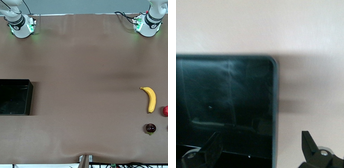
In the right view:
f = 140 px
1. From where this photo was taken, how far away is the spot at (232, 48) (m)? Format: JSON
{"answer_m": 0.265}
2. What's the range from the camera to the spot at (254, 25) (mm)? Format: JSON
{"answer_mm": 244}
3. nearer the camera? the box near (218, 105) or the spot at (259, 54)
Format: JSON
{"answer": "spot at (259, 54)"}
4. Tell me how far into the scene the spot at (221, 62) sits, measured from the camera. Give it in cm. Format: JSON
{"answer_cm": 27.7}
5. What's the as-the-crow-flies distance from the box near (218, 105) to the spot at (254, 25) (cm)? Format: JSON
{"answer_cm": 18.3}
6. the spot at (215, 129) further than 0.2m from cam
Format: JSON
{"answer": true}
